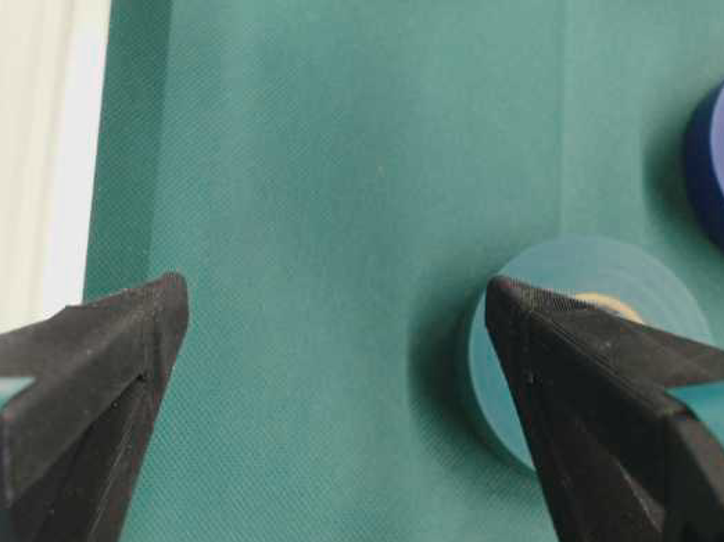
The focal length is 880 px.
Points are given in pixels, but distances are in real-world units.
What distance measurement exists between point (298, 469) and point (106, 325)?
12.6cm

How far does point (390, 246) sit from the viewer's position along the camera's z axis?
26.1 centimetres

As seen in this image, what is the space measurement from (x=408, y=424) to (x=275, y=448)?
0.038m

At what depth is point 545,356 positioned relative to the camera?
13.8cm

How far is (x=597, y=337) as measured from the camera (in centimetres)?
12.4

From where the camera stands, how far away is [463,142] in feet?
0.891

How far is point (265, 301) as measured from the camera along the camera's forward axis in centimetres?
25.1

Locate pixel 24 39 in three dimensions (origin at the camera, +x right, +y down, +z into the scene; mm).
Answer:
(-100, -69, 256)

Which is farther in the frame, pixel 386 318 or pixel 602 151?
pixel 602 151

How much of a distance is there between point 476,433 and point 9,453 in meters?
0.177

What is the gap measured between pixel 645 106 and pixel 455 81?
62 millimetres

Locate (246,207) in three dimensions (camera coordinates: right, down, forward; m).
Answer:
(-0.034, -0.019, 0.257)

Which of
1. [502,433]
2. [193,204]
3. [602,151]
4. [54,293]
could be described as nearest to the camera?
[54,293]

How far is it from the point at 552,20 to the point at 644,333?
0.606 feet

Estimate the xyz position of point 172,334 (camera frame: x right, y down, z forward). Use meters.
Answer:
(-0.033, 0.011, 0.153)

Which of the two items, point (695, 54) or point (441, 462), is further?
point (695, 54)

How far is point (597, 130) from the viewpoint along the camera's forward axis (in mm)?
279

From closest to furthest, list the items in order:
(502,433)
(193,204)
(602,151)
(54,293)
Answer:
(54,293) < (502,433) < (193,204) < (602,151)

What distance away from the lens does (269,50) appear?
0.881 feet

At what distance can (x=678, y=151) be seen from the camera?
28.2 centimetres

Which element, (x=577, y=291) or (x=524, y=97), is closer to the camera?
(x=577, y=291)

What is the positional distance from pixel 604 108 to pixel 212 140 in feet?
0.403

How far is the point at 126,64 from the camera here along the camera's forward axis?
26.0 cm
